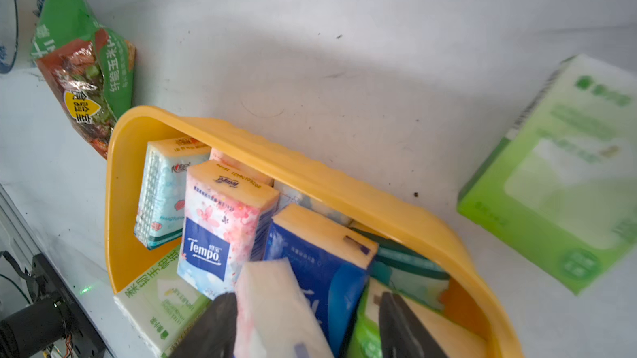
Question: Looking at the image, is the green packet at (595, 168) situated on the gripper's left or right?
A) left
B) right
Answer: B

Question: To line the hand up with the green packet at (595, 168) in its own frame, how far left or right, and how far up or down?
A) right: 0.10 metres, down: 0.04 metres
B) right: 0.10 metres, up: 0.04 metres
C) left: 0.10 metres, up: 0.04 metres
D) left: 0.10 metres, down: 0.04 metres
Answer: B

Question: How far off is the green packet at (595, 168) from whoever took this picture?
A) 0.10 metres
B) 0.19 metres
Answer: A

